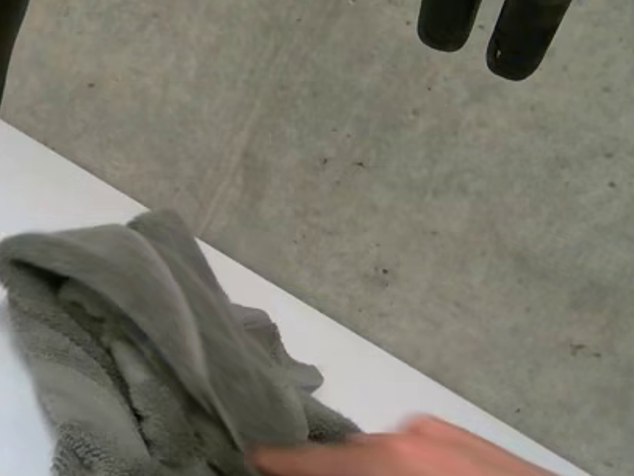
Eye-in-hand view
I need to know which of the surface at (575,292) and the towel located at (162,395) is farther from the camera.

the surface at (575,292)

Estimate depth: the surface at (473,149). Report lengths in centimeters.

63.0 cm

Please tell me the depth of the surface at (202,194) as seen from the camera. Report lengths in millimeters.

723 mm

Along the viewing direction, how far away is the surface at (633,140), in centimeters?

59.2 cm

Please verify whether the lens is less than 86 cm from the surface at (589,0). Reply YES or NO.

YES

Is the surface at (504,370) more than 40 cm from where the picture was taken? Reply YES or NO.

YES

